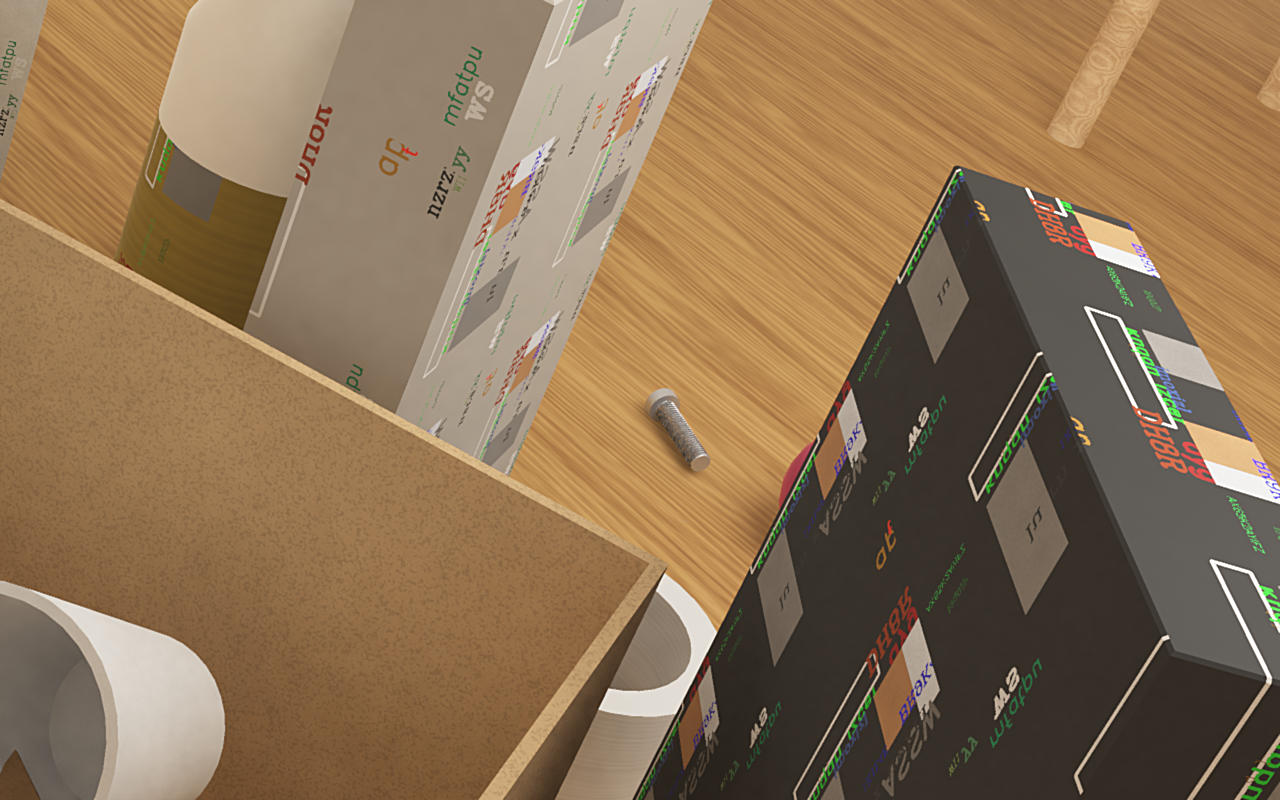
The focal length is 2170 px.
The bolt @ <677, 427> is it farther from camera than the point at <453, 553>?
=> Yep
Which object lies further away from the lens, the point at <676, 675> or the point at <765, 326>?
=> The point at <765, 326> is deeper.
delta depth the point at <946, 128> vs the point at <698, 683>?
=> My estimate is 86.6 cm.
Under 30 cm from the camera, the point at <1236, 745>?
=> Nope
the depth at the point at <351, 604>?
=> 62.5 cm, roughly.
I'm wondering how far the point at <453, 553> is from the bolt @ <677, 427>.
=> About 38.8 cm apart.
